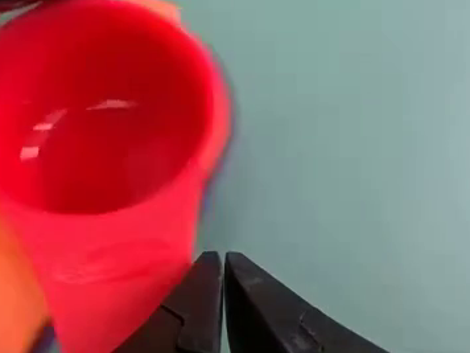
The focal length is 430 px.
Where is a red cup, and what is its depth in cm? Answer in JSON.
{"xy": [83, 114], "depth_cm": 13.1}
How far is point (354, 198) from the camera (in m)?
0.170
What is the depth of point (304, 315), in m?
0.071
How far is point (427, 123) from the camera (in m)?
0.184
